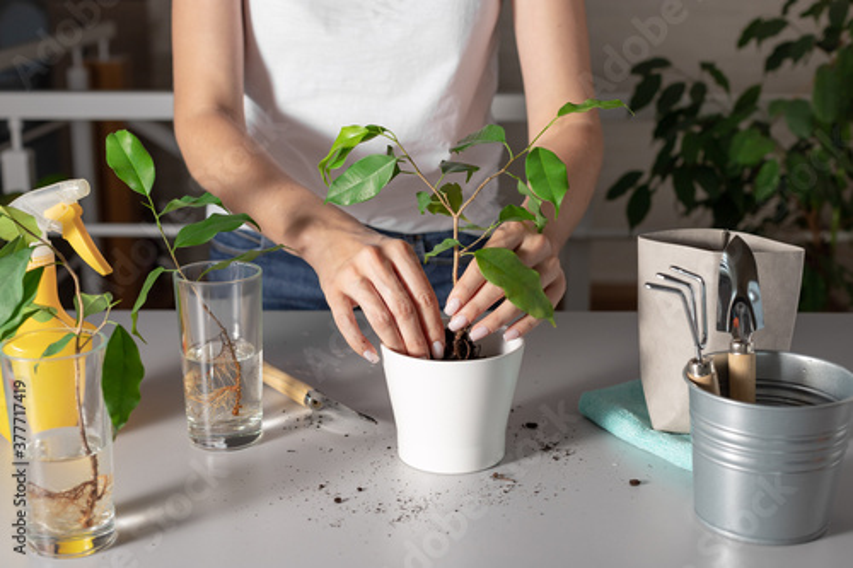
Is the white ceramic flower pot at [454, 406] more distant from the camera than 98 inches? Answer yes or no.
No

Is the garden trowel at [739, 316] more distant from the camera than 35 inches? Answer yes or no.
Yes

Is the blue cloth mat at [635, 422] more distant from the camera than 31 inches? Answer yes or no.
Yes

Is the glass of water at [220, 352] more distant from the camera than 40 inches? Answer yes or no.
Yes

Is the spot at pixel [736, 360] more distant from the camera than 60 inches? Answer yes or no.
No

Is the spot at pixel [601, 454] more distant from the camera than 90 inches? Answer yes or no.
No

